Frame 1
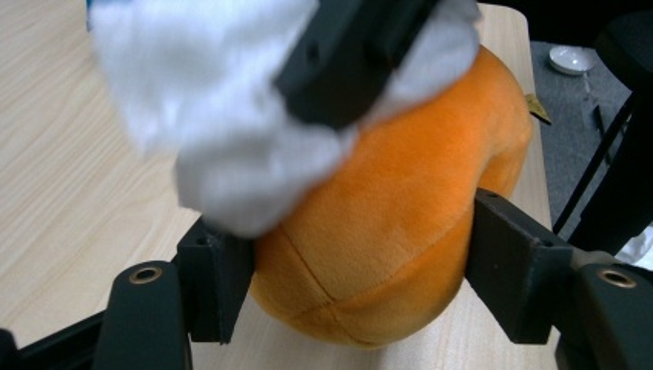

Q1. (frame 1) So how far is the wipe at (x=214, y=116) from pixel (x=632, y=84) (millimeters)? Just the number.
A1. 305

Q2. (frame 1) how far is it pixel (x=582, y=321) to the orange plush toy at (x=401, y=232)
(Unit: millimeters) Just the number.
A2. 35

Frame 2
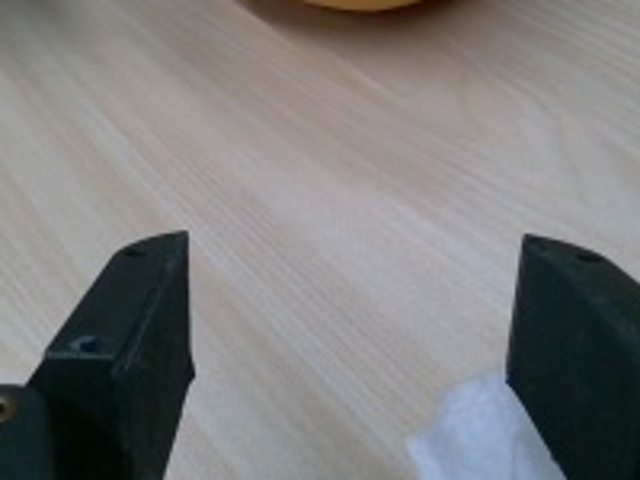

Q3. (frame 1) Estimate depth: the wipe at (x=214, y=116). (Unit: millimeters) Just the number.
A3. 56

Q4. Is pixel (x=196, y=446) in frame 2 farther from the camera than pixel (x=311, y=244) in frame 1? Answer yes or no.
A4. Yes

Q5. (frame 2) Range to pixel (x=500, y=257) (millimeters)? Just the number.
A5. 200

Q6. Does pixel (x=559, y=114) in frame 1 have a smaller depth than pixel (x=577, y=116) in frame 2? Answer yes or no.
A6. No

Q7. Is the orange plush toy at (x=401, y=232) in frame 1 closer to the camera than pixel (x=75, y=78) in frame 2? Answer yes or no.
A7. Yes

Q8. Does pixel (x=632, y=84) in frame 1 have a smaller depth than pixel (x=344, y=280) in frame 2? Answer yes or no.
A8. No

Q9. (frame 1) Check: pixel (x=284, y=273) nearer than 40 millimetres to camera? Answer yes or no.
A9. No

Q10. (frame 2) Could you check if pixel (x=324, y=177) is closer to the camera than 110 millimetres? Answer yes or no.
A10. No

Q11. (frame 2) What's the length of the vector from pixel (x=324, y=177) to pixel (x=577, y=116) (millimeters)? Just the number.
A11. 85

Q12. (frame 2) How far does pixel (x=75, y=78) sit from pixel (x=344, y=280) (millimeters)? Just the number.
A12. 150

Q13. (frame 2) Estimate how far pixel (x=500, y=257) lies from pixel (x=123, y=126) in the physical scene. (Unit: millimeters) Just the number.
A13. 143

